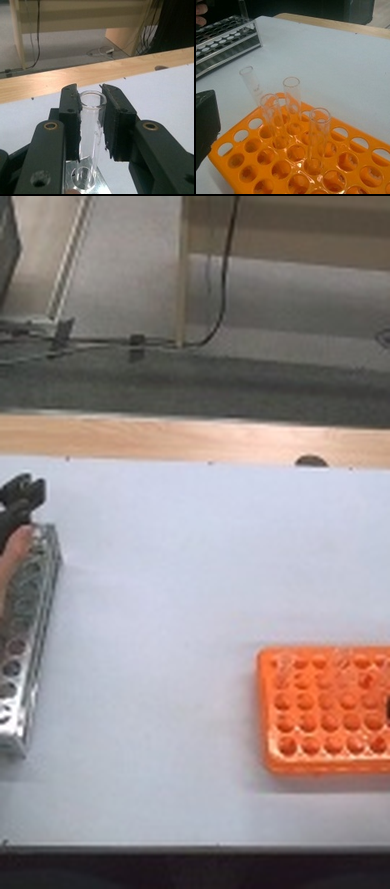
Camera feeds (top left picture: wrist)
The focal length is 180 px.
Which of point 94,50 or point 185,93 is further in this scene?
point 94,50

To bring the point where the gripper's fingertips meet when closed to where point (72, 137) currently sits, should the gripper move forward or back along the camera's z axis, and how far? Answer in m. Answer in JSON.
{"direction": "back", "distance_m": 0.029}

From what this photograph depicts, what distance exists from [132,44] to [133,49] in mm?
51

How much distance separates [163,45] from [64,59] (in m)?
0.90

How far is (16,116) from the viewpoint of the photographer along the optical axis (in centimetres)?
26.1

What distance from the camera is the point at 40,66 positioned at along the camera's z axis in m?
1.60

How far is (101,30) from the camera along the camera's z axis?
252.5 centimetres

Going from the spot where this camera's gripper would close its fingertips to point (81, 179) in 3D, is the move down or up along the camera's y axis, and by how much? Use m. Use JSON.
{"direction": "down", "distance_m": 0.048}

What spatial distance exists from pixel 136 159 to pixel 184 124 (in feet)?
0.88

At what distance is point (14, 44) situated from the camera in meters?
1.90

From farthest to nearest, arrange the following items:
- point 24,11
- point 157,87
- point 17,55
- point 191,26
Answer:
1. point 17,55
2. point 191,26
3. point 24,11
4. point 157,87

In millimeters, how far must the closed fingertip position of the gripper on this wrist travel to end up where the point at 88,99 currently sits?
11

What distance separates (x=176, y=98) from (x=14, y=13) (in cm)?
148.9

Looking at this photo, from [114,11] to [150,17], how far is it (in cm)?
38.1

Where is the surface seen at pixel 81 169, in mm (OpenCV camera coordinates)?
(-9, 41, 99)

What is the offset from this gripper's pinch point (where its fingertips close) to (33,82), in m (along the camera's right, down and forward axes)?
(-0.131, -0.034, 0.254)

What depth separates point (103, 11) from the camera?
1.57m

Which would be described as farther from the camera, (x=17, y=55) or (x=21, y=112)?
(x=17, y=55)

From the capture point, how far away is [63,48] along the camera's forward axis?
76.55 inches

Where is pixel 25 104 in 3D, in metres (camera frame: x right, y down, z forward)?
(-0.121, 0.013, 0.284)

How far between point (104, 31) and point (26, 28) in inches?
54.62

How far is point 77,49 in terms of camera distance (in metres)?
1.98

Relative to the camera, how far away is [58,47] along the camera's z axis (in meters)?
1.94

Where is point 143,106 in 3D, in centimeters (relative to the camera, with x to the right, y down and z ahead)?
(8.2, 1.7, 33.2)

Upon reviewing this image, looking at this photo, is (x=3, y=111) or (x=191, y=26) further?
(x=191, y=26)

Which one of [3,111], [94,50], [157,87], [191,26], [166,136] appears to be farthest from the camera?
[94,50]

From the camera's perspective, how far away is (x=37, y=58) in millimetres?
1660
